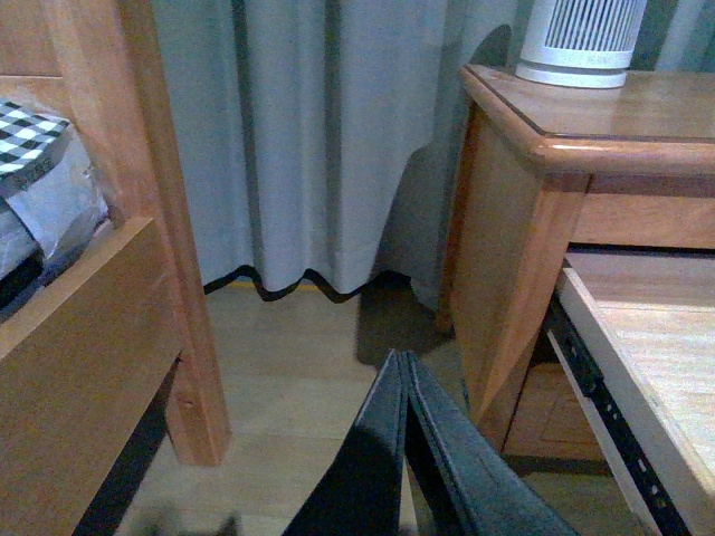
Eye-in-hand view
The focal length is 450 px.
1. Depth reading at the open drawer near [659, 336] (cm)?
34.9 cm.
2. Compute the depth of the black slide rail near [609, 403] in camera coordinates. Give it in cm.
29.4 cm.
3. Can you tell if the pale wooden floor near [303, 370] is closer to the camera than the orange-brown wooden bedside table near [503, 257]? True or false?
False.
